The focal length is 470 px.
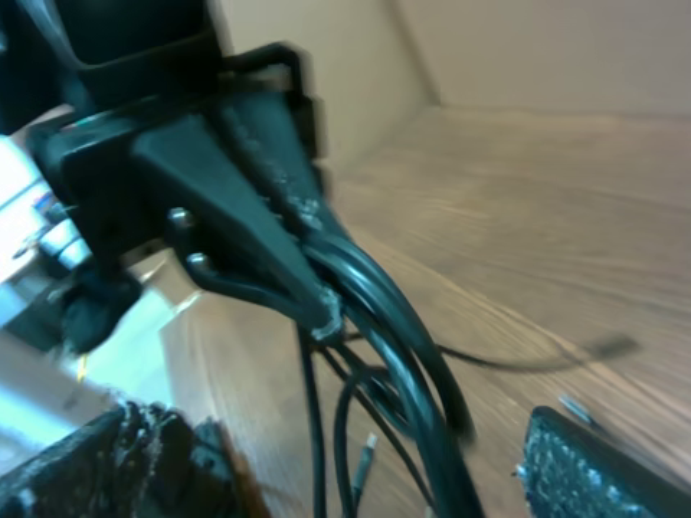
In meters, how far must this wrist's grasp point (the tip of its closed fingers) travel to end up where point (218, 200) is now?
0.069

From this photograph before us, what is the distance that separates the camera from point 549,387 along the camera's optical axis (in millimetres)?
439

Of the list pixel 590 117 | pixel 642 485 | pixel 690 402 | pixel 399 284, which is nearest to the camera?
pixel 642 485

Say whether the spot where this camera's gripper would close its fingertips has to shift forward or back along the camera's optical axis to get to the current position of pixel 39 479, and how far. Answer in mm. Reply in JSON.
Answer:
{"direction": "back", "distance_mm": 32}

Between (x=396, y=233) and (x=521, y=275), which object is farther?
(x=396, y=233)

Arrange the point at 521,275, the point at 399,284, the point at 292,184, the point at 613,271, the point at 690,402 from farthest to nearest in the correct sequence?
the point at 399,284 > the point at 521,275 > the point at 613,271 > the point at 690,402 > the point at 292,184

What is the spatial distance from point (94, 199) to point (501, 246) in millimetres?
551

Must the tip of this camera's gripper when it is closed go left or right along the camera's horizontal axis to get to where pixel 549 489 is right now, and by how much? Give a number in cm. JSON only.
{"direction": "right", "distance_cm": 3.7}

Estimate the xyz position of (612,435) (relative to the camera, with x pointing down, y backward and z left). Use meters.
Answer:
(0.144, -0.380, -0.218)

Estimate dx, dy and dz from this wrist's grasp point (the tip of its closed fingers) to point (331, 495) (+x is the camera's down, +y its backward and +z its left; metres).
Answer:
(0.207, -0.382, 0.013)

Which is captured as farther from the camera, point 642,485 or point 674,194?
point 674,194

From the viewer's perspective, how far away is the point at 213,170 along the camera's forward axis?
13.2cm

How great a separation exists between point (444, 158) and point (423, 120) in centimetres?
22.6

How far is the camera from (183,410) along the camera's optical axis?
0.722m

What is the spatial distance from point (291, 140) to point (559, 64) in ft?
2.418

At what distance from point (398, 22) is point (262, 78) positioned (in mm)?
977

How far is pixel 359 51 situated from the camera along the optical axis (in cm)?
100.9

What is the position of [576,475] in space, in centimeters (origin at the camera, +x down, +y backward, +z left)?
(3.5, -7.5, -3.7)

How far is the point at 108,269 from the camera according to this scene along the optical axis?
0.165 m

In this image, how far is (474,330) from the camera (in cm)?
53.6

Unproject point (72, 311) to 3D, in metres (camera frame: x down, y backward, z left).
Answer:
(0.352, -3.111, 1.825)

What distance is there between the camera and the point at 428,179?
2.804 ft

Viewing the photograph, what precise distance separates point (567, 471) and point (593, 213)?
1.871 feet

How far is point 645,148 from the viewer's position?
1.994ft

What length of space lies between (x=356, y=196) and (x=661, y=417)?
2.211 feet

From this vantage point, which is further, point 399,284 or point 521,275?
point 399,284

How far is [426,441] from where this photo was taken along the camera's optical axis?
0.108 m
